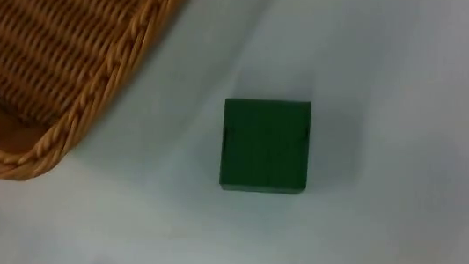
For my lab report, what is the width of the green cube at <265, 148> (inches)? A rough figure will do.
2

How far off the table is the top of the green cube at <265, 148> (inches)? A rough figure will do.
2

